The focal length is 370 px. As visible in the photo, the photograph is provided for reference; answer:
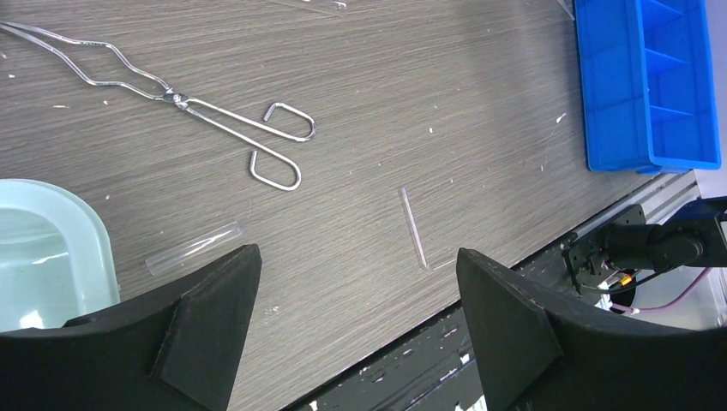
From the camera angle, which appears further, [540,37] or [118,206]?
[540,37]

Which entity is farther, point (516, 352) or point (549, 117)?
point (549, 117)

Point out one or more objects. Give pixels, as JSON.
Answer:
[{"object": "clear tube", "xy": [193, 248]}]

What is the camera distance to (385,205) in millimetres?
384

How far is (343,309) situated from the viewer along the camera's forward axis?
1.162ft

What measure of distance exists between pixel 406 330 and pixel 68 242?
1.014ft

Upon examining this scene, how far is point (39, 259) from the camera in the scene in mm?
253

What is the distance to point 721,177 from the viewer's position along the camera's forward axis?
0.657m

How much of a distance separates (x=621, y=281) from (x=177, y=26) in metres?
0.656

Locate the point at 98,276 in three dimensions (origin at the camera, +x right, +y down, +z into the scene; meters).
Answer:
(-0.110, 0.029, 0.152)

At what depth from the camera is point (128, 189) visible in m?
0.283

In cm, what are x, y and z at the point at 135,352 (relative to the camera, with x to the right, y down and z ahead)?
(-4.2, 2.7, 6.7)

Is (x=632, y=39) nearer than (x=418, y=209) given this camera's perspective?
No

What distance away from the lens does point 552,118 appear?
0.517m

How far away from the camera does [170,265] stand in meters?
0.292

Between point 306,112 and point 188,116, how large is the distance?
0.341 feet

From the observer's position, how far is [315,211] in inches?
13.77

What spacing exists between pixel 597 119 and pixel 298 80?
435 millimetres
